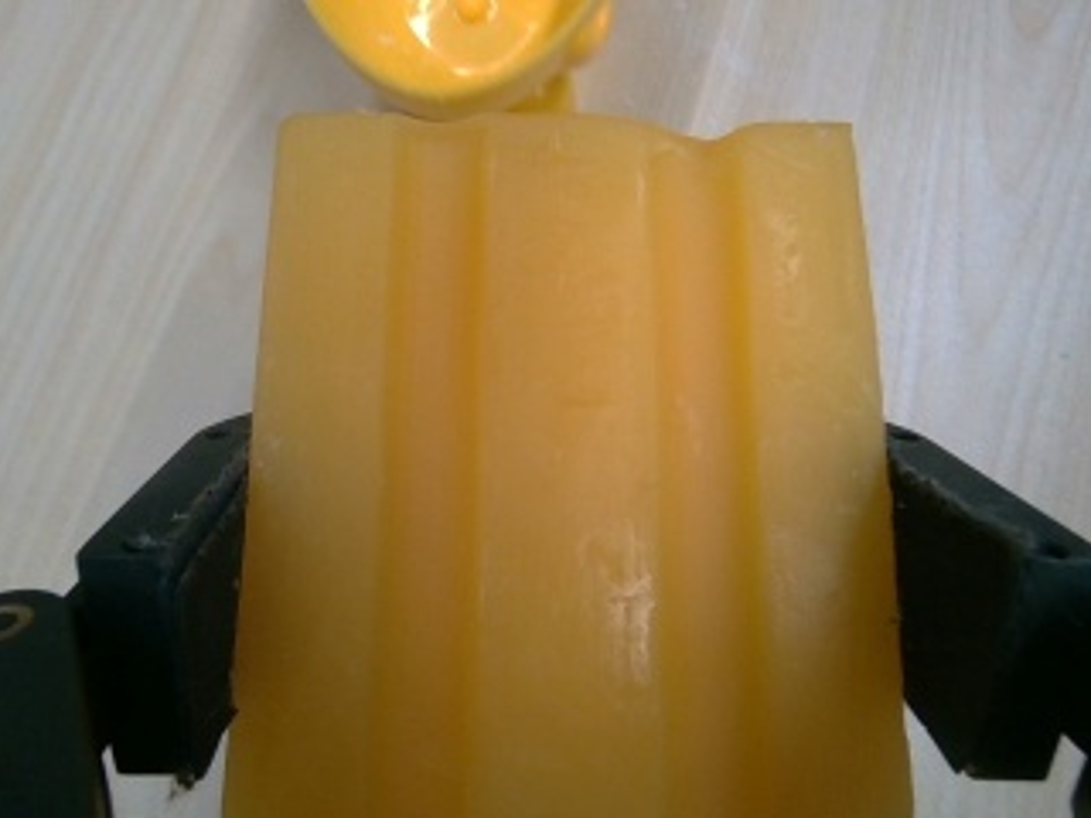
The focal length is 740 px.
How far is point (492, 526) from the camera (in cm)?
7.5
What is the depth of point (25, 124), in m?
0.21
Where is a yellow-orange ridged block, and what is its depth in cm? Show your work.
Location: (567, 618)
Edge pixels: (253, 466), (881, 466)
Span in the image = 881 - 253 = 628 px
True span ≈ 6.6 cm
Depth = focal length * true span / span in the image = 740 * 6.6 / 628 = 7.8 cm
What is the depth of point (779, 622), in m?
0.07
